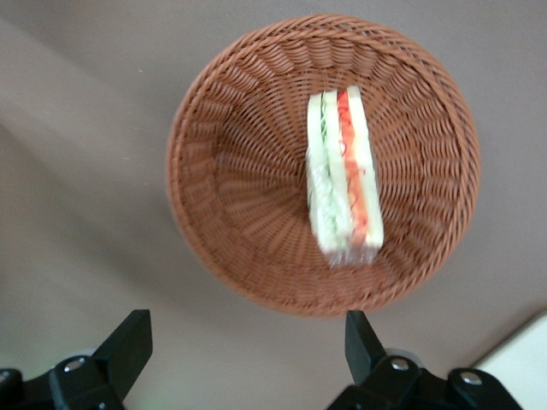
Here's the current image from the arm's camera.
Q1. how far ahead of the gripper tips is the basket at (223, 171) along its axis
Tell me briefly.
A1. 21.7 cm in the pointing direction.

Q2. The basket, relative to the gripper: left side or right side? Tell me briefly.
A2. Left.

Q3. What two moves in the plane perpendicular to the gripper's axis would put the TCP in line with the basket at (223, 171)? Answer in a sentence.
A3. The gripper should go 4.4 cm to the left and 6.0 cm up.

